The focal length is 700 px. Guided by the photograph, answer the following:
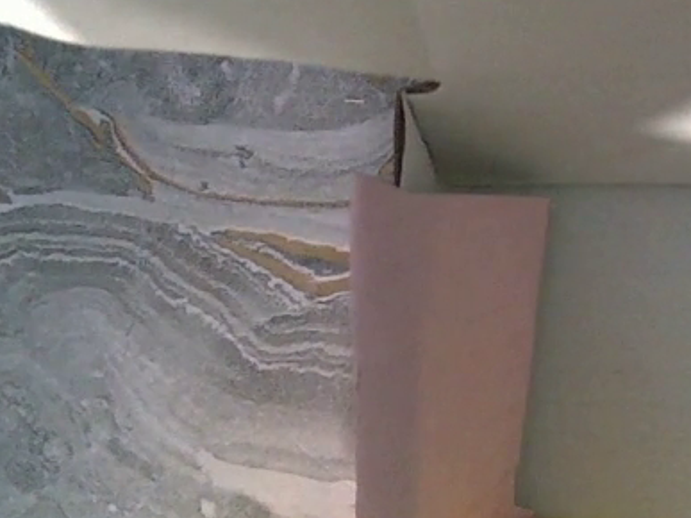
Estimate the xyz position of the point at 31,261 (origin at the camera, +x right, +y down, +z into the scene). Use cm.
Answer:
(-4.4, 0.1, 10.2)

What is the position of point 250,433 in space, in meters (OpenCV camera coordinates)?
(-0.013, 0.024, 0.097)

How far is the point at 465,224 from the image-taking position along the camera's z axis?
0.225 feet

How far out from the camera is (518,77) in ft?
0.263

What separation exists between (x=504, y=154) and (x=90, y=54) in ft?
0.183

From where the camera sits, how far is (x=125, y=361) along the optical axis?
0.100m

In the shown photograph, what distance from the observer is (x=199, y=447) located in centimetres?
9.9

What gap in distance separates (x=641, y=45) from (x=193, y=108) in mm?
55

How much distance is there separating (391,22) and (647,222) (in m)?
0.038

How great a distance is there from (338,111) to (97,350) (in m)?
0.048

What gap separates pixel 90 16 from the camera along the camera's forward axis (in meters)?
0.095

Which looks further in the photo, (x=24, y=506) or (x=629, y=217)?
(x=24, y=506)

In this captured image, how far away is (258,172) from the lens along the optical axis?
9.3 cm

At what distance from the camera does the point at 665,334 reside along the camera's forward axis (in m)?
0.082

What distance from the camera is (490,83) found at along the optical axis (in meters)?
0.081

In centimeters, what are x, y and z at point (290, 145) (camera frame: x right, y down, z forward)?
(-0.7, -1.4, 9.2)

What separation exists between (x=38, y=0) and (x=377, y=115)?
0.048 metres

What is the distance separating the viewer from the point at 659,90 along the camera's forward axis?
77 mm

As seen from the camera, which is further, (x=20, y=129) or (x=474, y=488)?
(x=20, y=129)

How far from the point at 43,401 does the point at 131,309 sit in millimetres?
20

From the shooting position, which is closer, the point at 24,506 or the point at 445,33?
the point at 445,33
